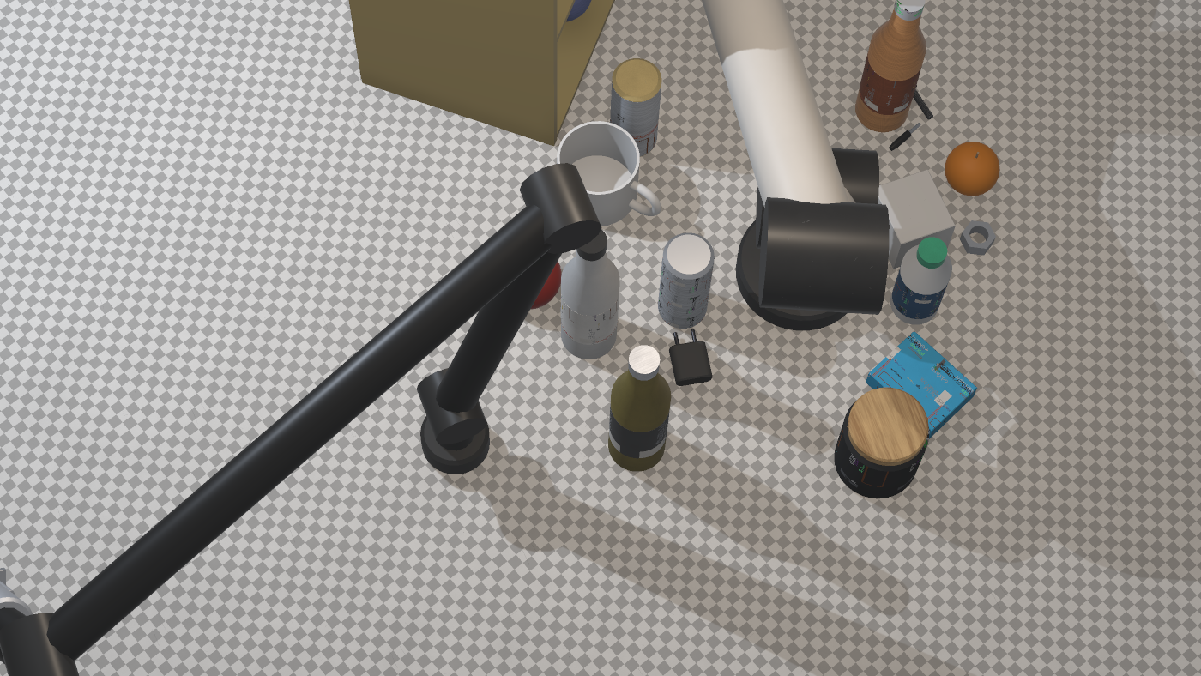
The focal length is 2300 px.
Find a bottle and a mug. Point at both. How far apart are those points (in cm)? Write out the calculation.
Bottle: pixel (639, 413), depth ≈ 226.6 cm
Mug: pixel (607, 170), depth ≈ 254.0 cm
Offset in the image plane ≈ 26.1 cm
Depth offset = 254.0 - 226.6 = 27.4 cm
Straight-line distance = √(offset in the image plane² + depth offset²) = √(26.1² + 27.4²) = 37.8 cm
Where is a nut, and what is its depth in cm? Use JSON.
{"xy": [980, 230], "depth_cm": 251.4}
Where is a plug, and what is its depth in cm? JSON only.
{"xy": [903, 137], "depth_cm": 255.8}
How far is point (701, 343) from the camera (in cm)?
244.4
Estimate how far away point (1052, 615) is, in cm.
235.0
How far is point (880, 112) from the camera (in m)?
2.530
